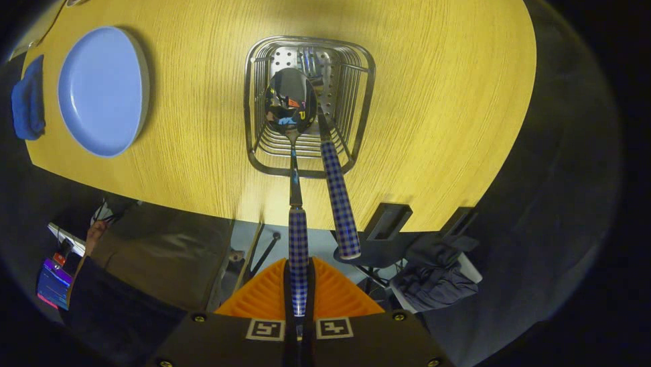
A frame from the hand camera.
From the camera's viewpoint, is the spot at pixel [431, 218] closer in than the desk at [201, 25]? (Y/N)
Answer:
N
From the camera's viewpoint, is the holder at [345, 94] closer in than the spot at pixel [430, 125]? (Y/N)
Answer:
Y
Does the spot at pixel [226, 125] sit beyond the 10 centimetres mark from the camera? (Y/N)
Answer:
Y
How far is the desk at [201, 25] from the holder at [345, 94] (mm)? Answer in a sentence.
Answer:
The estimated distance from the holder at [345, 94] to the desk at [201, 25] is 182 millimetres.
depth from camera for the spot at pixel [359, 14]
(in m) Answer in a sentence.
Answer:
The spot at pixel [359, 14] lies at roughly 0.157 metres from the camera.
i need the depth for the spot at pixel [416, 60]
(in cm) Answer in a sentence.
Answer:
The estimated depth of the spot at pixel [416, 60] from the camera is 19.4 centimetres.
